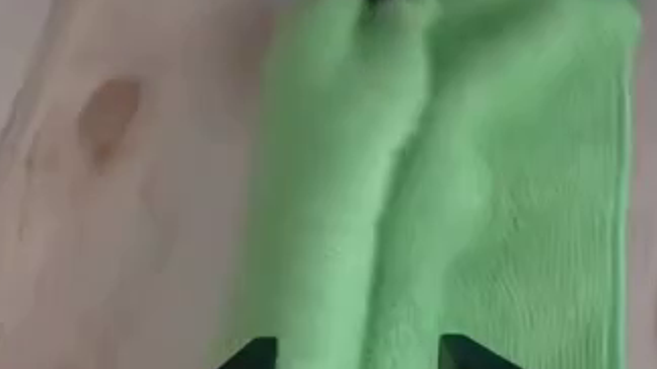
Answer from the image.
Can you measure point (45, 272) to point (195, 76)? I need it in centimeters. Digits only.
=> 7.9
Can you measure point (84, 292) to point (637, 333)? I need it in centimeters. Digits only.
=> 16.5
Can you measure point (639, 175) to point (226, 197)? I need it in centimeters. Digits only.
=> 13.6
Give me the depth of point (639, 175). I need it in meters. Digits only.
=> 0.223
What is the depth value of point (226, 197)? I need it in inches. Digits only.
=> 8.0
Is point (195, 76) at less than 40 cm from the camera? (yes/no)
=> Yes.
